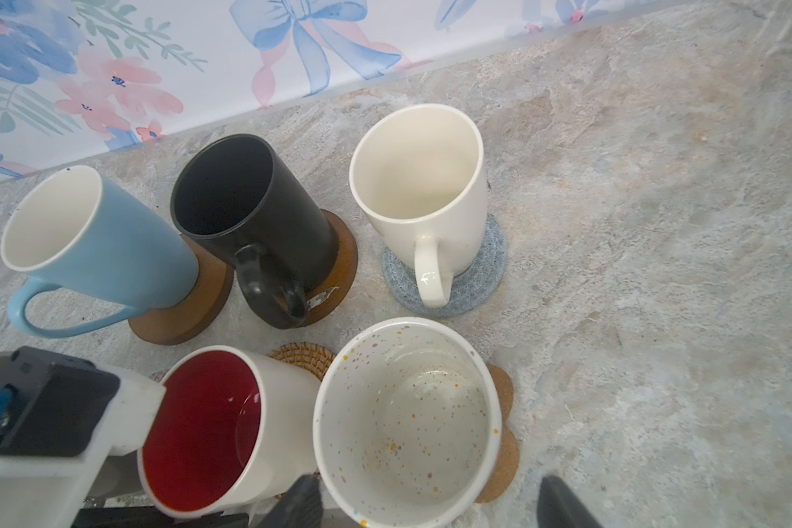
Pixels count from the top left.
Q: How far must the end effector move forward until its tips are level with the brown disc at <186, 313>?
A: 9 inches
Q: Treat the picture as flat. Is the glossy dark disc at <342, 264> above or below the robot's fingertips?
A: Above
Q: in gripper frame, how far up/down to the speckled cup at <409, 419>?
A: Down by 4 inches
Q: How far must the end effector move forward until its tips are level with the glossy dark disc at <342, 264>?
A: 9 inches
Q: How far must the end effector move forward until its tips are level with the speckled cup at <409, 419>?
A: 5 inches
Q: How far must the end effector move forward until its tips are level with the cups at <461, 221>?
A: 6 inches
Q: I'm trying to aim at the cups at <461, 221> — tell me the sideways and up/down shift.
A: Right by 1 inch, up by 1 inch
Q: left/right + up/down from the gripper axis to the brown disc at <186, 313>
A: Left by 9 inches; down by 3 inches
